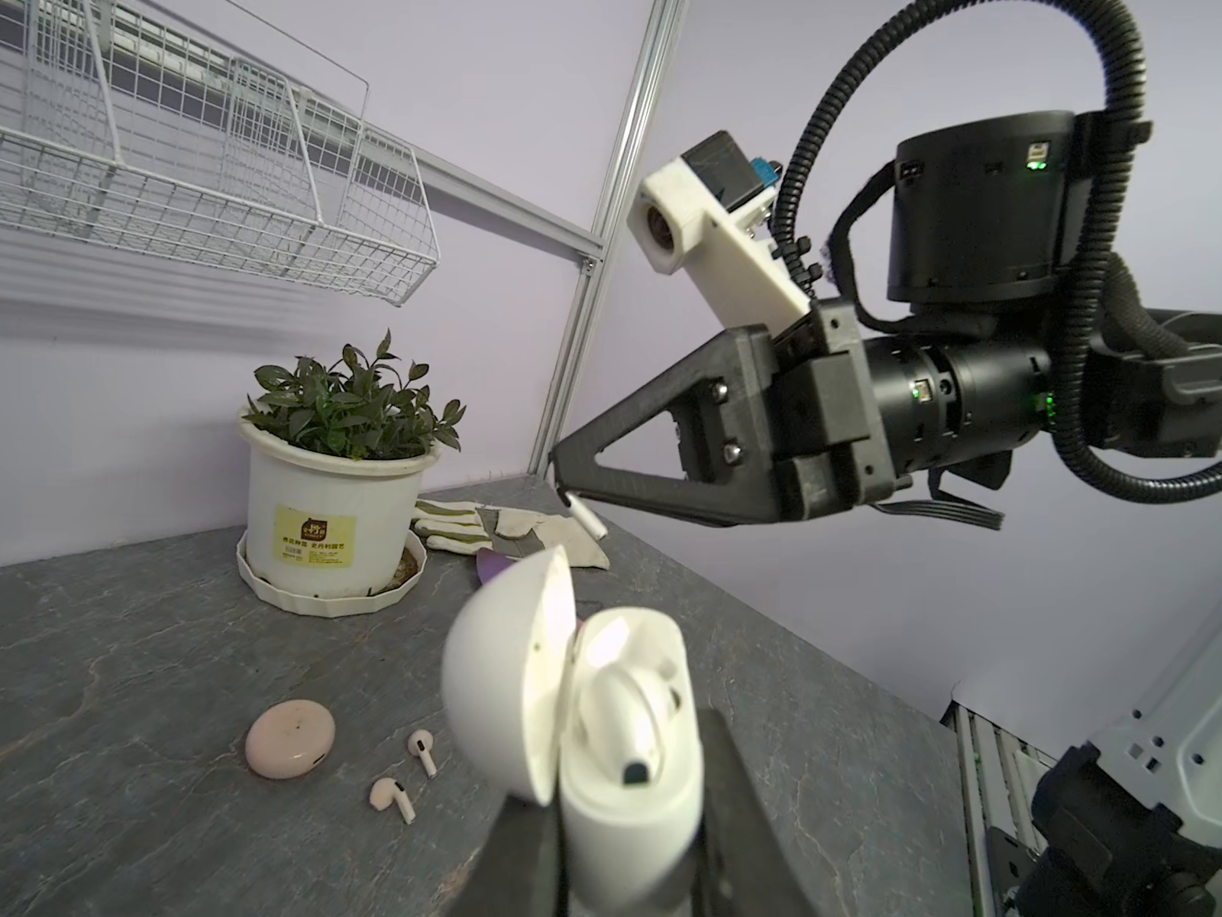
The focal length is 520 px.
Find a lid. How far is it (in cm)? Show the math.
Position in the image: (514, 628)
Opposite edges: (442, 661), (562, 677)
Span in pixels = sqrt((562 - 442)**2 + (677 - 661)**2) = 121 px
Actual span ~ 1.8 cm
Distance from the camera = focal length * actual span / span in pixels = 520 * 1.8 / 121 = 7.7 cm
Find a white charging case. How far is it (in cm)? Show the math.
Position in the image: (570, 711)
Opposite edges: (504, 788), (684, 646)
Span in pixels = sqrt((684 - 504)**2 + (788 - 646)**2) = 229 px
Actual span ~ 3.2 cm
Distance from the camera = focal length * actual span / span in pixels = 520 * 3.2 / 229 = 7.3 cm
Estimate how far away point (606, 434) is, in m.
0.18
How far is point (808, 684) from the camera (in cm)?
60.6
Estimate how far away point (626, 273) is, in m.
0.89
